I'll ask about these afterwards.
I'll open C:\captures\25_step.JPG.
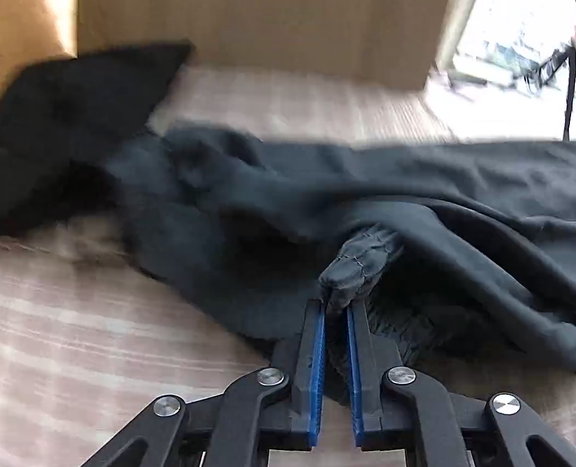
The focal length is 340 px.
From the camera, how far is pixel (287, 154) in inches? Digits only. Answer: 11.3
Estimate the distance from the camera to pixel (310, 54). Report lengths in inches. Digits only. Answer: 16.6
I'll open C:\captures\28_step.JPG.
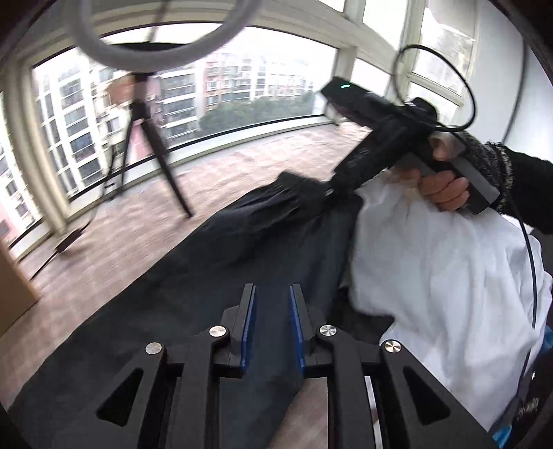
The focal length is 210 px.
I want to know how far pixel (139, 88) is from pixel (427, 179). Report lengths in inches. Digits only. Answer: 13.4
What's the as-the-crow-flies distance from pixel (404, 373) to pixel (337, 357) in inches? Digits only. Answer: 1.1
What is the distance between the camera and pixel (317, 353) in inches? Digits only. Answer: 2.7
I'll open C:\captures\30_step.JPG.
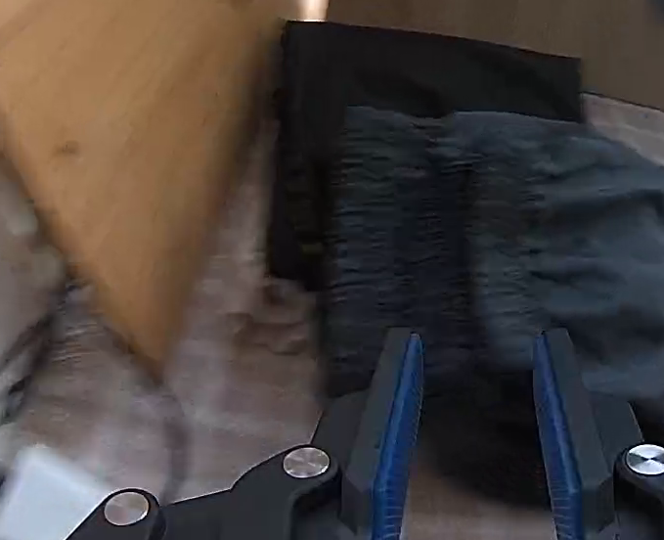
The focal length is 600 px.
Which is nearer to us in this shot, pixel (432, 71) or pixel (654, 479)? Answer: pixel (654, 479)
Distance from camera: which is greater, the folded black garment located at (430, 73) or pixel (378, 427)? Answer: folded black garment located at (430, 73)
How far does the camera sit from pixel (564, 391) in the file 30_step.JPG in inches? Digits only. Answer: 3.6
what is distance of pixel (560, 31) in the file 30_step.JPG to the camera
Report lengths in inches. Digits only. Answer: 19.6
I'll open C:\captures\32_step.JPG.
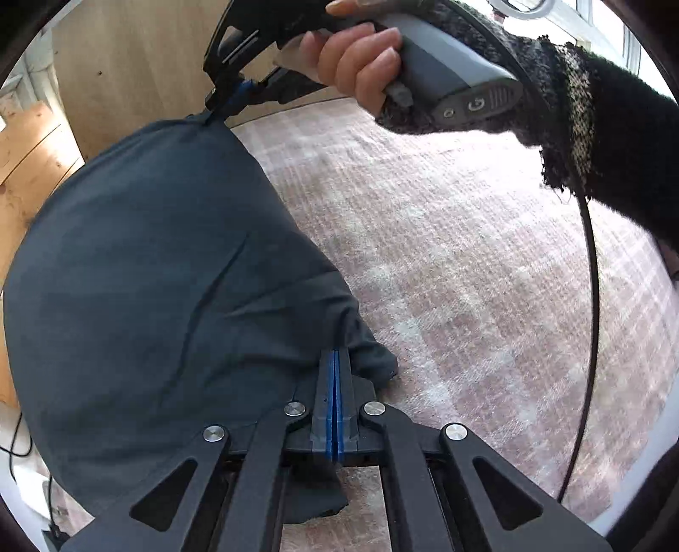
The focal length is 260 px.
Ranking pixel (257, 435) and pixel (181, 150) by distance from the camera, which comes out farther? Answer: pixel (181, 150)
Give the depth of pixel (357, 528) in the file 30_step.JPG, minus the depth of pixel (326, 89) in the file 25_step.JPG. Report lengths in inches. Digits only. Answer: -13.0
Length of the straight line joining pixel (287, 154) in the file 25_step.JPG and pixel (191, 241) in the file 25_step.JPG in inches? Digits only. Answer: 5.2
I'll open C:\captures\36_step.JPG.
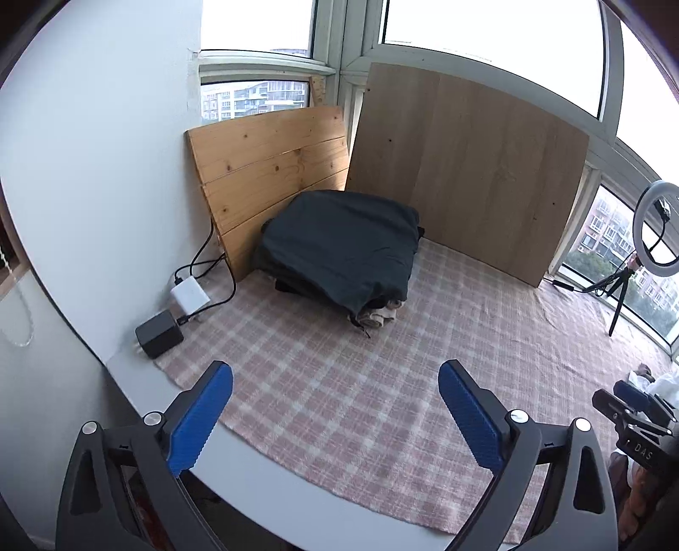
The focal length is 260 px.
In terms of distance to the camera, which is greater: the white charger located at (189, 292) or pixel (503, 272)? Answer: pixel (503, 272)
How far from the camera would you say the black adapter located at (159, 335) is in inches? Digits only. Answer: 11.8
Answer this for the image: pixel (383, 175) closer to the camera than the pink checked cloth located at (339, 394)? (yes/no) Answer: No.
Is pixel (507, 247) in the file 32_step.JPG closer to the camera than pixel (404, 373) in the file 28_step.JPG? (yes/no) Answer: No.
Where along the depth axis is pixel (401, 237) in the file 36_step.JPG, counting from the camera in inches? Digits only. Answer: 17.3
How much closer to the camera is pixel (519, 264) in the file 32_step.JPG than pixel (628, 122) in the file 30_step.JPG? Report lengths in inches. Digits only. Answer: 14.6
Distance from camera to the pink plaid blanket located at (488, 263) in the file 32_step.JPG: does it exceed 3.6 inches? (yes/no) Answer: Yes.
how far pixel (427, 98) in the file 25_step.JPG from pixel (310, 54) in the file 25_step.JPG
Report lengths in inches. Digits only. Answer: 7.1
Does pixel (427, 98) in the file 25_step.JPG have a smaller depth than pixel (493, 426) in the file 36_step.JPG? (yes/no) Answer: No.
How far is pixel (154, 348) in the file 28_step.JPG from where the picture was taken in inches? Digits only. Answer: 2.4
